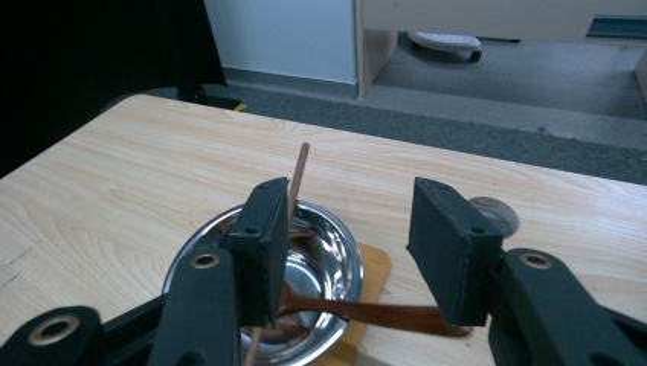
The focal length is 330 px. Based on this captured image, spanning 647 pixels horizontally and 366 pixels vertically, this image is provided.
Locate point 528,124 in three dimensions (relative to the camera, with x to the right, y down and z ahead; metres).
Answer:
(0.830, -0.235, 1.323)

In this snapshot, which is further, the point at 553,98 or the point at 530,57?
the point at 530,57

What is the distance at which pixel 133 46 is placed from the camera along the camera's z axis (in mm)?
1381

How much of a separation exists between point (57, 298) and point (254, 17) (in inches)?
60.08

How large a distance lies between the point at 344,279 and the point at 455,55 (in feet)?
6.15

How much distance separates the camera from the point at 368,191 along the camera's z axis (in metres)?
0.34

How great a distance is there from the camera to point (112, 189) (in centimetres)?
37.7

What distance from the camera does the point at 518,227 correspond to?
11.34 inches

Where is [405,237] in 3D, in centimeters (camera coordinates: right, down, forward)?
(7.3, 4.8, 29.2)

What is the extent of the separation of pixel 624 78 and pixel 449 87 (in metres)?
0.77

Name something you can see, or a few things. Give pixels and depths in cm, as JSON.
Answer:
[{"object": "brown spoon", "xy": [359, 313], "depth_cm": 18.9}, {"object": "steel bowl", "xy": [321, 267], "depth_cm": 25.5}]

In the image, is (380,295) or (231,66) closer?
(380,295)

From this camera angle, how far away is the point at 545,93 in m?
1.46

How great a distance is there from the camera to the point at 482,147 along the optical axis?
1252mm

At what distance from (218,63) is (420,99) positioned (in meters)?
0.94

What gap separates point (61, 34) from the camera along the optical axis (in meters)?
1.15

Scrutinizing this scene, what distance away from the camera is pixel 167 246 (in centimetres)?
31.1

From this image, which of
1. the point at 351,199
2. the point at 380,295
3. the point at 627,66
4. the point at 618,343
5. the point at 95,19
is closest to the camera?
the point at 618,343
